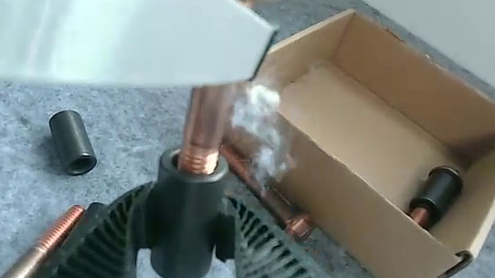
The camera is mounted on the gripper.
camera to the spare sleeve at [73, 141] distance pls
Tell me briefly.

Around 22.1 centimetres.

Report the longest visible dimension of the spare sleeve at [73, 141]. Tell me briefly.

Roughly 3.8 centimetres at its longest.

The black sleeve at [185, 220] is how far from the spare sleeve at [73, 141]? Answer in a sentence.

The distance is about 13.5 centimetres.

